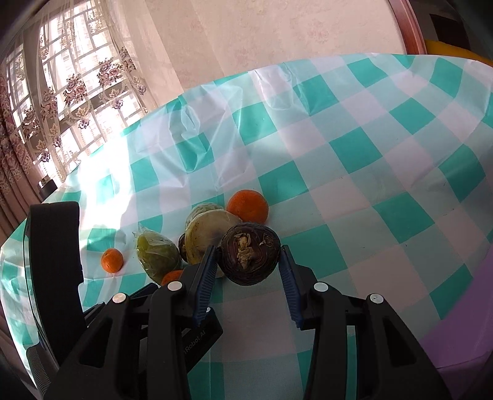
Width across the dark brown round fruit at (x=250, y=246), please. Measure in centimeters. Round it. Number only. 4
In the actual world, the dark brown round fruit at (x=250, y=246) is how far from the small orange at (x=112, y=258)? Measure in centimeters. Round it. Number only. 25
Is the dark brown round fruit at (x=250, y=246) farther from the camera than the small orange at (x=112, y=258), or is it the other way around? small orange
